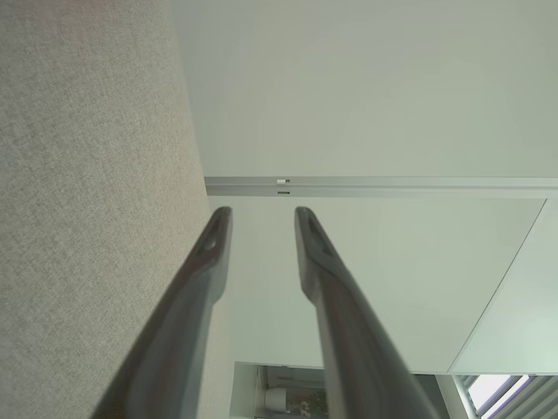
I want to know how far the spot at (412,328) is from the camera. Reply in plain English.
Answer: The spot at (412,328) has a depth from the camera of 1173 mm.
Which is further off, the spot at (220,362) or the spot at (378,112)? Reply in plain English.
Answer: Seen from the camera, of the spot at (220,362) and the spot at (378,112) the further one is the spot at (378,112).
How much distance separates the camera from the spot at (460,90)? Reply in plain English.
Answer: The spot at (460,90) has a depth from the camera of 656 mm.
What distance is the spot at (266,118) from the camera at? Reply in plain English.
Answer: Measured from the camera, the spot at (266,118) is 711 mm away.
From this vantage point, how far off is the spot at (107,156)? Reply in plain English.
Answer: The camera is separated from the spot at (107,156) by 194 mm.
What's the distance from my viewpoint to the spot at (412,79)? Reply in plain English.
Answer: From the viewpoint of this photo, the spot at (412,79) is 646 mm away.
